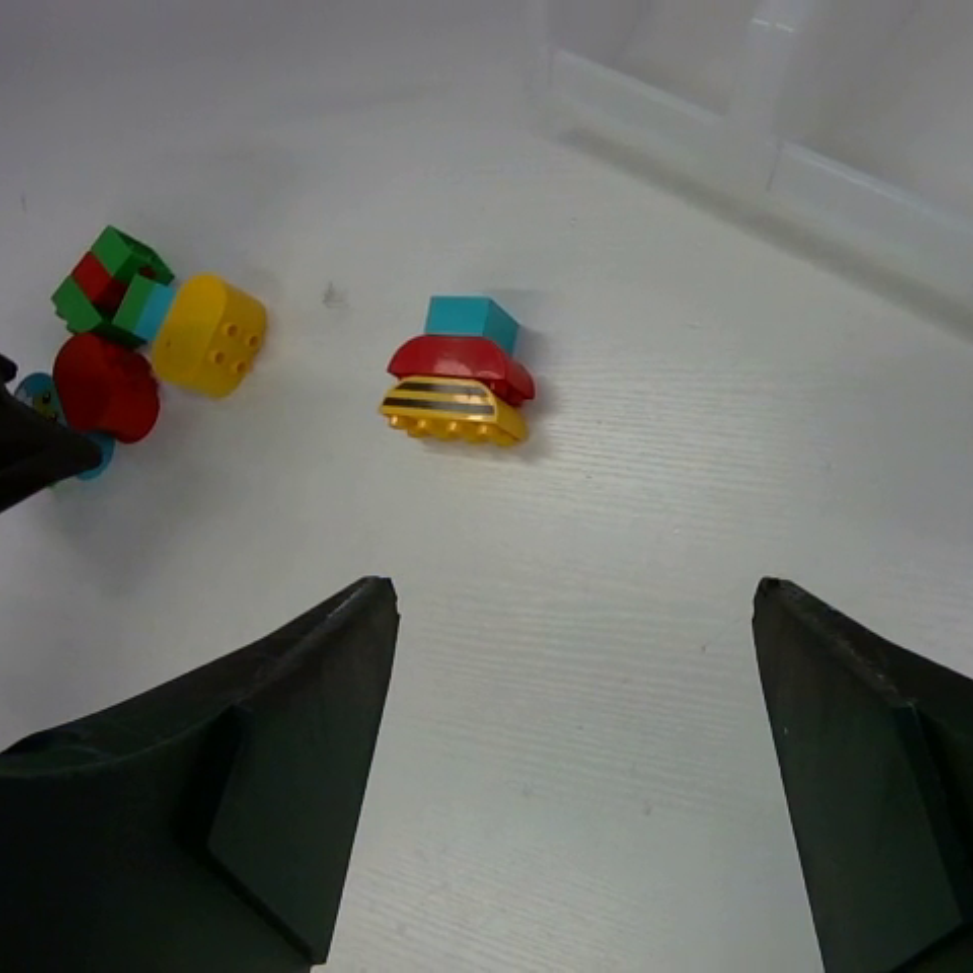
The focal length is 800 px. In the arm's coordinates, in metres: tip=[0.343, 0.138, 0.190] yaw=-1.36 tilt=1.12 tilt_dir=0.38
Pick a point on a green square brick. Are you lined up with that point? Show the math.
Green square brick: pixel (120, 252)
Where the gripper would land if it went straight down: (738, 635)
Error right in the picture ≈ -0.334 m
Error up in the picture ≈ 0.223 m
Picture right, in the arm's axes = (cos(yaw), sin(yaw)) = (cos(-1.36), sin(-1.36)) = (0.209, -0.978)
Picture up, in the arm's axes = (-sin(yaw), cos(yaw)) = (0.978, 0.209)
Move = error right · picture right + error up · picture up = -0.334 · (0.209, -0.978) + 0.223 · (0.978, 0.209) = (0.148, 0.373) m
Goal = tip + move = (0.343, 0.138) + (0.148, 0.373) = (0.491, 0.511) m
Distance to move = √(0.148² + 0.373²) = 0.401 m
Lined up (within 0.02 m)? 0.401 ≥ 0.02, so no
